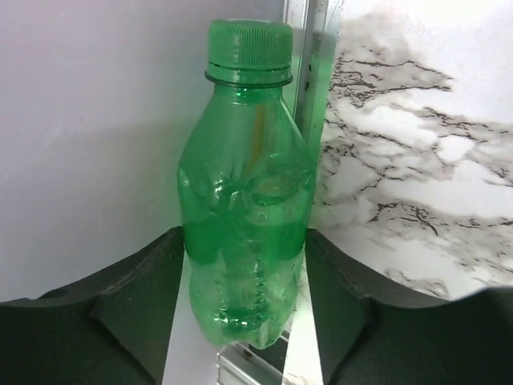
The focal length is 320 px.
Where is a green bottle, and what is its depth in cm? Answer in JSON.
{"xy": [246, 168], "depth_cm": 11.1}
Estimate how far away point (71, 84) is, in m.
0.093
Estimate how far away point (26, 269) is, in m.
0.101
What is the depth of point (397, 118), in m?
0.113
